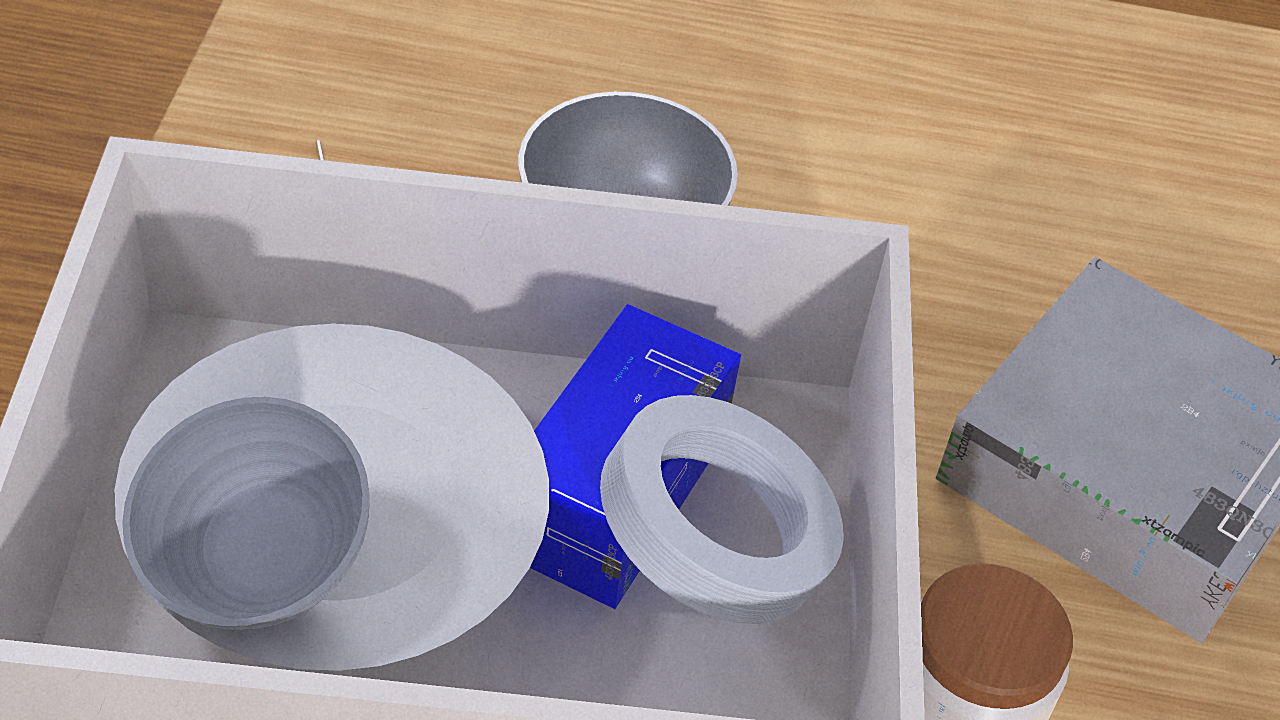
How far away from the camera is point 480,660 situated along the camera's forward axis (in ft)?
2.93

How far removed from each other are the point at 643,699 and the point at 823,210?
14.00 inches

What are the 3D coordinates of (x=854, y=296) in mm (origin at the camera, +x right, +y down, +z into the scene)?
(111, -33, 971)

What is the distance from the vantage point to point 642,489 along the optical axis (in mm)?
828

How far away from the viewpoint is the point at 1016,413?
956mm

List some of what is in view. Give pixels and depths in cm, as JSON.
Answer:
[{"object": "bowl", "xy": [247, 513], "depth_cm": 83.8}]

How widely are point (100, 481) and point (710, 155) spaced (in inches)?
15.17

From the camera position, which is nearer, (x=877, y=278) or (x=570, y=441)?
(x=570, y=441)

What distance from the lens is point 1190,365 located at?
3.241 feet

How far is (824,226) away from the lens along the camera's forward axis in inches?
36.94

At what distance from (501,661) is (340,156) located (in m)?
0.36

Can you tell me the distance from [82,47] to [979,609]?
1658 millimetres

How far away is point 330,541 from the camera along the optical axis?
2.715ft

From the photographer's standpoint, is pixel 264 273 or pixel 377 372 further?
pixel 264 273

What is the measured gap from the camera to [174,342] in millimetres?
1005

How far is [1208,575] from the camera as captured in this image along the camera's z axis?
90.7 centimetres

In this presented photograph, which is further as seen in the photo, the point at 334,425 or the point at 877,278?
the point at 877,278

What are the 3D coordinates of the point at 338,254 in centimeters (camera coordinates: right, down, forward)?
(-15.6, -5.5, 97.4)
